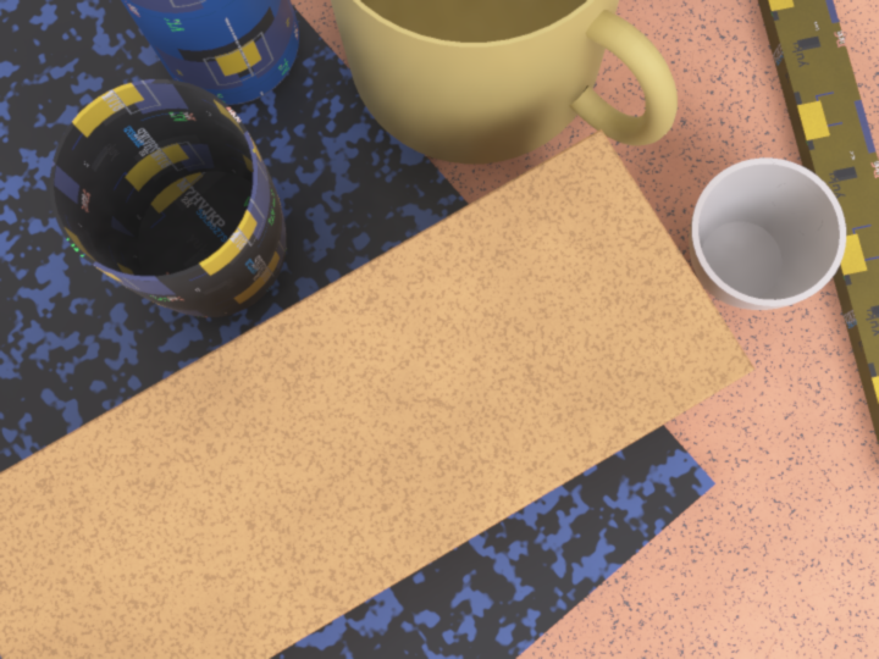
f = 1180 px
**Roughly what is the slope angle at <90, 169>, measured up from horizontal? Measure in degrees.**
Approximately 89 degrees.

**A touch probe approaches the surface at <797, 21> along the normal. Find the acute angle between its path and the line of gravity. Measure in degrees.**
Approximately 0 degrees.

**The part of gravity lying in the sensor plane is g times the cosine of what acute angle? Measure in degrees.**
Approximately 80 degrees.

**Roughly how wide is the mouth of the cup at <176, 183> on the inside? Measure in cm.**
Approximately 6cm.

